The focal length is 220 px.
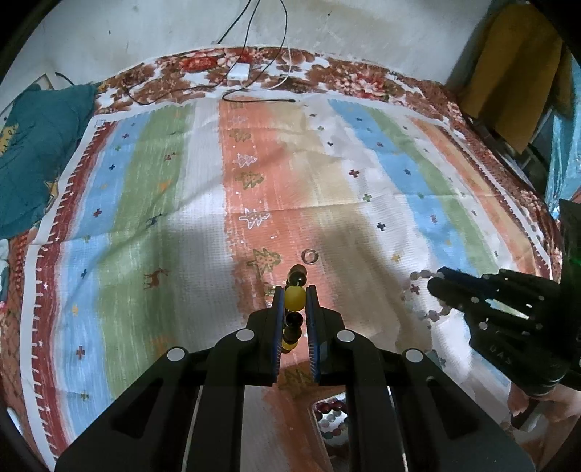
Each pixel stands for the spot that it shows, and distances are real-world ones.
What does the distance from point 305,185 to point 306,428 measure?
34.0cm

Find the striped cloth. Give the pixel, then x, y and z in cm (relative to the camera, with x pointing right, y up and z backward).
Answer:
(182, 203), at (-16.0, 5.1, -28.6)

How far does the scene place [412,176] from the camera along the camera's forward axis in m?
0.423

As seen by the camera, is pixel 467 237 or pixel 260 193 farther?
pixel 467 237

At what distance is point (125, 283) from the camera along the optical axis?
217 mm

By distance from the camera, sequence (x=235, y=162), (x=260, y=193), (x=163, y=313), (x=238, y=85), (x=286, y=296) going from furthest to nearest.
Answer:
(x=238, y=85) > (x=235, y=162) > (x=260, y=193) > (x=163, y=313) > (x=286, y=296)

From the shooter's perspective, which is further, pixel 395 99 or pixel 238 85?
pixel 395 99

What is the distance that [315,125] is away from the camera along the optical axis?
0.473m

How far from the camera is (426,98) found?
2.508 ft

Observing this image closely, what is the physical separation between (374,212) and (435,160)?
36.7 cm

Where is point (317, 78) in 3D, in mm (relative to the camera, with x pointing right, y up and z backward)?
(78, 561, -630)

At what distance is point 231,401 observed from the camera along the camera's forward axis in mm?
45

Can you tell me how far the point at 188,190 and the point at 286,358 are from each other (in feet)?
0.884

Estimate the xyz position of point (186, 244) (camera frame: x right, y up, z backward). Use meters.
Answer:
(-0.140, -0.006, -0.264)

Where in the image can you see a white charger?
[239, 71]

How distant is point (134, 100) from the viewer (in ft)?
1.435

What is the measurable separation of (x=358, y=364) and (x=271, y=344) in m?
0.032

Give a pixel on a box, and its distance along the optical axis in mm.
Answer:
(332,418), 180 mm

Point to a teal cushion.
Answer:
(33, 153)

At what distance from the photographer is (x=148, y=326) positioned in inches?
7.84

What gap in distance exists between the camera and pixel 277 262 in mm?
275
